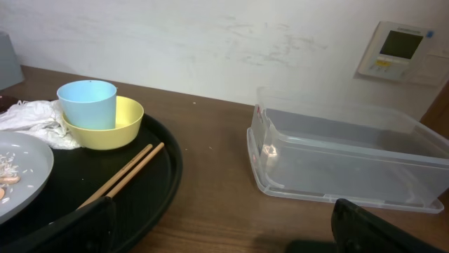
Prompt: I'm trying to figure out which is closer to the gripper's fingertips, the tray at (85,167) or the plate at (30,154). Which is it?
Response: the tray

Prompt: Looking at this image, which object is farther from the gripper's fingertips: the blue cup or the white napkin at (31,118)?
Response: the white napkin

Prompt: Moving the bowl at (99,140) horizontally to reach the white napkin at (31,118): right or left?
Response: left

Prompt: Would the gripper fingertips undershoot the bowl at (99,140) given a forward move of 50 cm?
Response: no

